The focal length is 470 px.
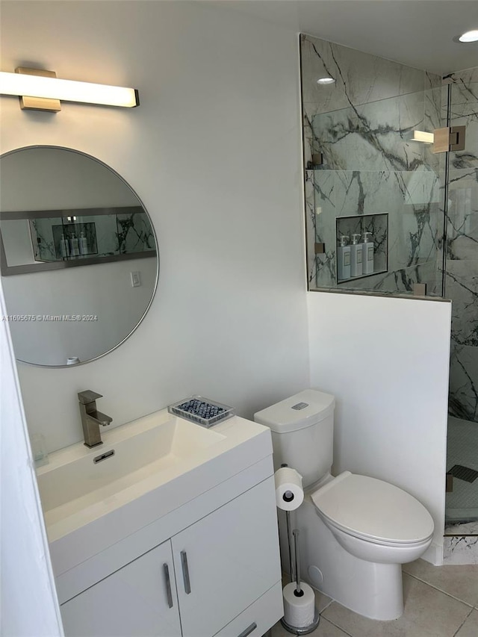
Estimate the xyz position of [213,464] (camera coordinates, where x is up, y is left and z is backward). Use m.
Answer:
(-0.47, 0.08, -1.51)

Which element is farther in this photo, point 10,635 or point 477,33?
point 477,33

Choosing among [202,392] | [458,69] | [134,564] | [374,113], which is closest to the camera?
[134,564]

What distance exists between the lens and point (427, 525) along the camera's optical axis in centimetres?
189

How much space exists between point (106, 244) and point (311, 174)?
47.2 inches

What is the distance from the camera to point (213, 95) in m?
1.95

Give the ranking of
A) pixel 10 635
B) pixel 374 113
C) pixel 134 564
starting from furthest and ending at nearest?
pixel 374 113, pixel 134 564, pixel 10 635

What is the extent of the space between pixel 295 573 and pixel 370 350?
1.07m

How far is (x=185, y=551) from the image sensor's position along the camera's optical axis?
57.8 inches

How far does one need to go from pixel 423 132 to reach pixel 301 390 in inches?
56.6

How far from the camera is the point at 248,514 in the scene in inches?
65.5

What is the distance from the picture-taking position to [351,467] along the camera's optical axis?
2.54 metres

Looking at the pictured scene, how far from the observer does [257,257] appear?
223cm

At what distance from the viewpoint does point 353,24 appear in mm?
2123

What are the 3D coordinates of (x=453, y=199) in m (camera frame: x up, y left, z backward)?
(0.68, -1.23, -2.72)

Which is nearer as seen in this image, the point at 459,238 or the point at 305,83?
the point at 305,83

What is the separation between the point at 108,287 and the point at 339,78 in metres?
1.61

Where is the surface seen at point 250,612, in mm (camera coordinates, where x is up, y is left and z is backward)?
(-1067, -42, -1718)

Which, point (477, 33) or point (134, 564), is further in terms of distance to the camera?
point (477, 33)

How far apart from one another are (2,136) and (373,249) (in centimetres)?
171

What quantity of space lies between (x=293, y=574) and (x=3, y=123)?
6.85 ft

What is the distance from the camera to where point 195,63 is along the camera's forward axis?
1.88 metres

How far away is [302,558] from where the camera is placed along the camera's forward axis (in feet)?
7.22
